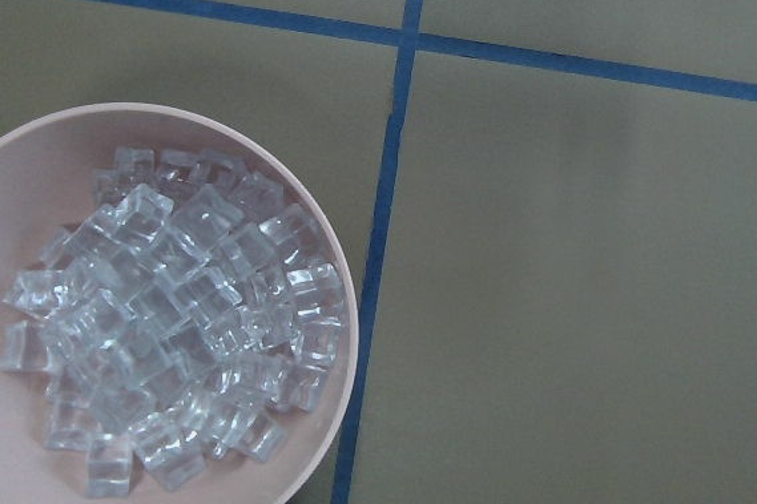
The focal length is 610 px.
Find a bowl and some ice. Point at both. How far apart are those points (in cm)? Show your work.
Bowl: at (51, 154), depth: about 28.8 cm
Ice: at (111, 452), depth: about 31.0 cm
Difference in the image plane: about 14.9 cm
Depth difference = 31.0 - 28.8 = 2.2 cm
Straight-line distance = sqrt(difference in the image plane^2 + depth difference^2) = sqrt(14.9^2 + 2.2^2) = 15.1 cm
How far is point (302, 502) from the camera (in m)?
0.366
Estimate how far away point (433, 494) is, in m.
0.368
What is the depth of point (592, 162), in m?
0.366
